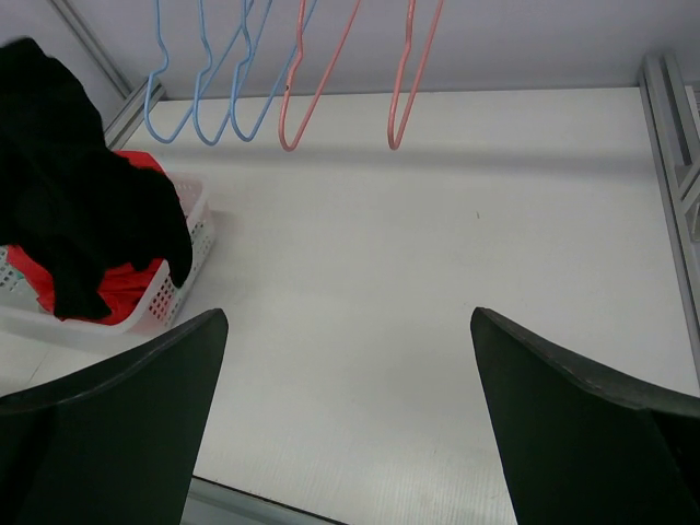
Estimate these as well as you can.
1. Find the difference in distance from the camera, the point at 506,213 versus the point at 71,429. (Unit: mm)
approx. 534 mm
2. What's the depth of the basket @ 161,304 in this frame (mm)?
approx. 574 mm
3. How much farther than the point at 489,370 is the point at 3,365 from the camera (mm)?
approx. 522 mm
